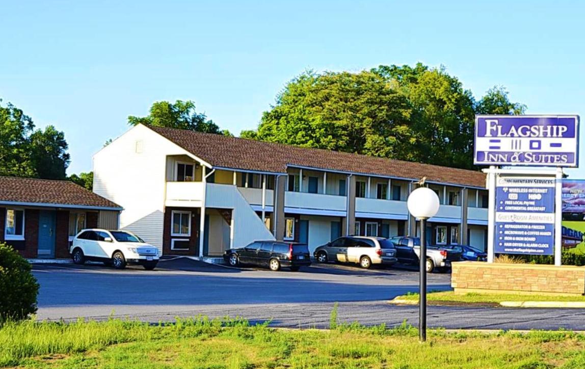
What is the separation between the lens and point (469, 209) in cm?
6275

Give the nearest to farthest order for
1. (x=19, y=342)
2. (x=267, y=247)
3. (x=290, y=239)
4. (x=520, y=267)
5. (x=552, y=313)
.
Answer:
1. (x=19, y=342)
2. (x=552, y=313)
3. (x=520, y=267)
4. (x=267, y=247)
5. (x=290, y=239)

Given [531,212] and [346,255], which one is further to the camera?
[346,255]

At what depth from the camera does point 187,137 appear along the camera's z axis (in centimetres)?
4549

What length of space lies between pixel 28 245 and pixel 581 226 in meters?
38.1

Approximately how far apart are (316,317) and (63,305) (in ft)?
20.1

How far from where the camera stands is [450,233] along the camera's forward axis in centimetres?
6233

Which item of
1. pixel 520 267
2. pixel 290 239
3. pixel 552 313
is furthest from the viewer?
pixel 290 239

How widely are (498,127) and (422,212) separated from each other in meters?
13.4

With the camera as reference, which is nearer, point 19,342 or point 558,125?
point 19,342

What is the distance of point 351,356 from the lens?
10.6 m

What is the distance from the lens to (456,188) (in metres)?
62.1

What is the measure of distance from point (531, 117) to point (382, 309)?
8.14 m

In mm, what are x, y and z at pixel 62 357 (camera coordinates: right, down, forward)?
(-2900, 2179, 10786)

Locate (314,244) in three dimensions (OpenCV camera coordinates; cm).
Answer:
(130, 360, 5131)

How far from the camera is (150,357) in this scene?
34.9 ft

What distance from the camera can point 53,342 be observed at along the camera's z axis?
11.2 m

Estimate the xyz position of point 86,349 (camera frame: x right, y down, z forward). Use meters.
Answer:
(-2.70, 2.17, 11.19)

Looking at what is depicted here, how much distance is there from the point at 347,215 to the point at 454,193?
46.4ft

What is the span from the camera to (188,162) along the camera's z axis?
4519 cm

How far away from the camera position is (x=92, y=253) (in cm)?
3622

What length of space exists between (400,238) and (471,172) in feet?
75.6

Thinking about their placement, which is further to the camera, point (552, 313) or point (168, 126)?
point (168, 126)
